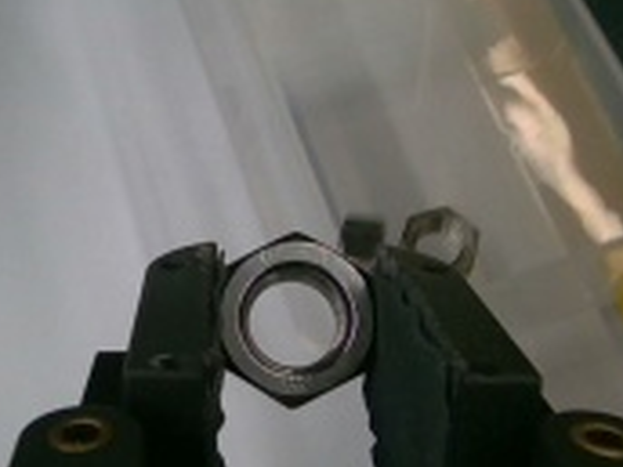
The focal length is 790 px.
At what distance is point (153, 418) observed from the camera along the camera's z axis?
7.3 centimetres

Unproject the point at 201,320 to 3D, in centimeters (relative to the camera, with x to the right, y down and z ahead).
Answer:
(-1.2, 0.9, 8.3)

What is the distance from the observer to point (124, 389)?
7.2cm

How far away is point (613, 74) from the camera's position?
0.17 m

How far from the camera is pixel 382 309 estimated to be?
3.77 inches

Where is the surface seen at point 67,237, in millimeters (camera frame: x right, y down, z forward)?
(-87, 1, 271)

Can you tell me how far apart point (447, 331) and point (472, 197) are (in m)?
0.19

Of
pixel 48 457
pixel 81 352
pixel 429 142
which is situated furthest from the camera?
pixel 429 142

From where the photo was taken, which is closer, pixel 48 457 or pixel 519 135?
pixel 48 457

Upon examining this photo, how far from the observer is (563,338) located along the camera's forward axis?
253 mm

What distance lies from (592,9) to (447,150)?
2.51 inches

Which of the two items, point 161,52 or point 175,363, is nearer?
point 175,363

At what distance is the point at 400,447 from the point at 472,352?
1.7 centimetres

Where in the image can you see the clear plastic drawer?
(392, 48)

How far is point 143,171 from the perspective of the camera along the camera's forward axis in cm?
27.8

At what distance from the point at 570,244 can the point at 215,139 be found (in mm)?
124

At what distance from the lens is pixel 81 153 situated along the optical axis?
11.09 inches

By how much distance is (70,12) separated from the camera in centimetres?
30.3

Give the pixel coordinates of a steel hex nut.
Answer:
(295, 316)
